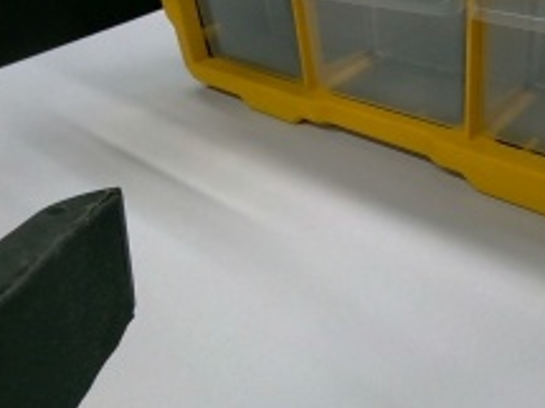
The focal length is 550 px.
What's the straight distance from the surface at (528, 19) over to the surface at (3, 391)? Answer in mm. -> Close to 220 mm.
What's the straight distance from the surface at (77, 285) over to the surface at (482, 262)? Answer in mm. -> Close to 200 mm.
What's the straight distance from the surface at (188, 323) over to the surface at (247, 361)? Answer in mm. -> Close to 37 mm.
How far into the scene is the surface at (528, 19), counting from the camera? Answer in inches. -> Close to 8.3 in.
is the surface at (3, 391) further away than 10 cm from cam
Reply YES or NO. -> NO
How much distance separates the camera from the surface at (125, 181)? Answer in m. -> That's 0.361 m.
